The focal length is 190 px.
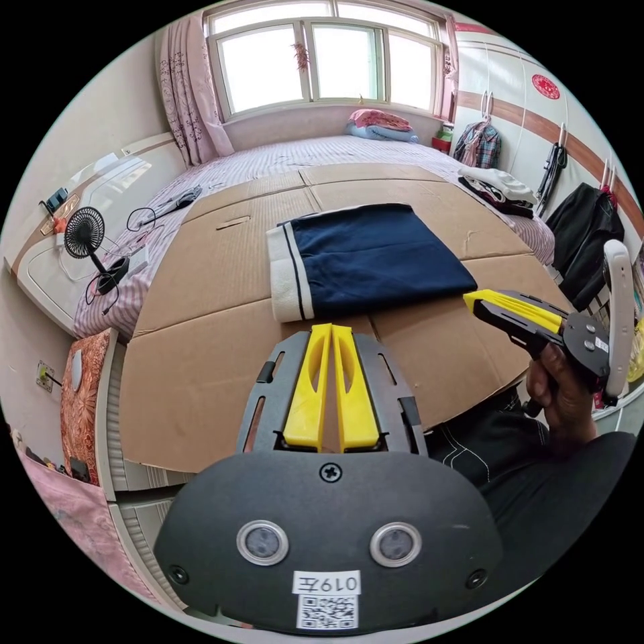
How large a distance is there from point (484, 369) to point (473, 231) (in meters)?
0.440

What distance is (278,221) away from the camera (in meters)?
0.470

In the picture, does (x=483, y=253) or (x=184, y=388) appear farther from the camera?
(x=483, y=253)

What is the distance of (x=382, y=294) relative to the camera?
28.2cm

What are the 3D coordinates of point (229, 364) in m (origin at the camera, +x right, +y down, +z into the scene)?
(-0.150, 0.060, 0.270)

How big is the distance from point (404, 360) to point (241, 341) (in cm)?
25.5

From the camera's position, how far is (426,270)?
31.1 cm

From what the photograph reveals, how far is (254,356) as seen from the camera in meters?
0.276

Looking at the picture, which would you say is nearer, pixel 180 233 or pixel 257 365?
pixel 257 365

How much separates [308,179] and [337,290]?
66.0cm

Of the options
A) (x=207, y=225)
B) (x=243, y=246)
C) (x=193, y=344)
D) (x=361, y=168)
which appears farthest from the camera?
(x=361, y=168)

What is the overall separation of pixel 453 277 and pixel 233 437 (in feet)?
1.480

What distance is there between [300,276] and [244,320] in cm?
12.5

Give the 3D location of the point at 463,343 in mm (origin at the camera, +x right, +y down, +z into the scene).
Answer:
(229, 28, 265)

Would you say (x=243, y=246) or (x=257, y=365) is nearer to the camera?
(x=257, y=365)

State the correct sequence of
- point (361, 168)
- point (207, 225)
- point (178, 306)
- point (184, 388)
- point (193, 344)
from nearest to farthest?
point (184, 388) → point (193, 344) → point (178, 306) → point (207, 225) → point (361, 168)

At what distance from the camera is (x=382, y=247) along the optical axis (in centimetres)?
34.5

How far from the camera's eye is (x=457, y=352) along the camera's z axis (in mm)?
259

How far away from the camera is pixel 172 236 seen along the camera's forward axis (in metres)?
0.533

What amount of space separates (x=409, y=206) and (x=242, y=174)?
1114 millimetres

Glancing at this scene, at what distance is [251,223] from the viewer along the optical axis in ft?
1.578

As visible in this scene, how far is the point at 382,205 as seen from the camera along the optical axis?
1.324 ft

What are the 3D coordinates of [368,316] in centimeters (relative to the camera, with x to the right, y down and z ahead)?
(6.9, -1.5, 29.7)
